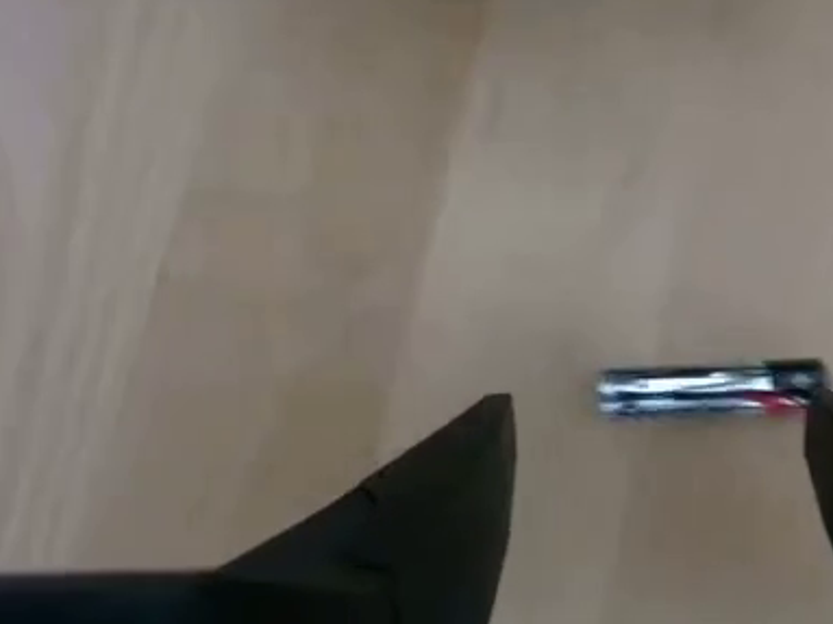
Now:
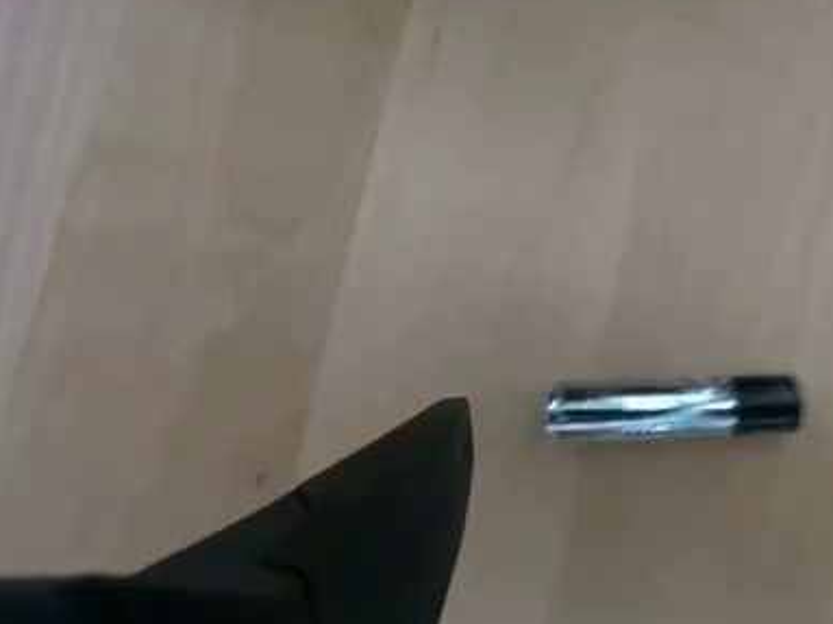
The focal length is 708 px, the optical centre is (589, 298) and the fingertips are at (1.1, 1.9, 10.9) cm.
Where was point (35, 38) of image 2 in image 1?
[134, 102]
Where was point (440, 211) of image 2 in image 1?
[500, 241]
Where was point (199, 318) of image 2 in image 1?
[285, 345]
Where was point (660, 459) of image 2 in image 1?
[701, 435]
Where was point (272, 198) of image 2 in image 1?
[350, 238]
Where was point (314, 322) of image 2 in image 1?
[389, 343]
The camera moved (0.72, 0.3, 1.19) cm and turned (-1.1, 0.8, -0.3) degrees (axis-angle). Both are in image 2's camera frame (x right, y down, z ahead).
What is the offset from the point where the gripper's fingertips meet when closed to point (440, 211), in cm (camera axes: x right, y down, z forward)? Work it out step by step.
Match in image 1: (500, 241)
Lens distortion: small
With the camera's turn undone = (500, 241) rotated by (1.1, -0.8, 0.3) degrees = (490, 227)
Shift in x = 490 − 440 = 50 px
Pixels from centre = 490 − 589 = -99 px
Depth = (focal length × move right − pixels from centre × move ahead) / shift = (708 × 0.72 − (-99) × 1.19) / 50 = (509.76 − (-117.81)) / 50 = 627.57 / 50 = 12.6 cm
Right of the camera = (x − centre x) × depth / focal length = (440 − 589) × 12.6 / 708 = -2.7 cm
Down from the camera = (y − centre y) × depth / focal length = (211 − 298) × 12.6 / 708 = -1.5 cm
Offset = (right, down, depth) − fingertips = (-2.7, -1.5, 12.6) − (1.1, 1.9, 10.9) = (-3.8, -3.4, 1.7) cm
Would closing now pinch that exact spot? no
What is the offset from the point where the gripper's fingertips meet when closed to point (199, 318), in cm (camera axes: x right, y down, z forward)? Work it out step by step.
Match in image 1: (285, 345)
Lens distortion: small
With the camera's turn undone = (285, 345) rotated by (1.1, -0.8, 0.3) degrees = (273, 330)
Shift in x = 273 − 199 = 74 px
Pixels from centre = 273 − 589 = -316 px
Depth = (focal length × move right − pixels from centre × move ahead) / shift = (708 × 0.72 − (-316) × 1.19) / 74 = (509.76 − (-376.04)) / 74 = 885.8 / 74 = 12.0 cm
Right of the camera = (x − centre x) × depth / focal length = (199 − 589) × 12.0 / 708 = -6.6 cm
Down from the camera = (y − centre y) × depth / focal length = (318 − 298) × 12.0 / 708 = 0.3 cm
Offset = (right, down, depth) − fingertips = (-6.6, 0.3, 12.0) − (1.1, 1.9, 10.9) = (-7.7, -1.6, 1.1) cm
Would closing now pinch that exact spot? no
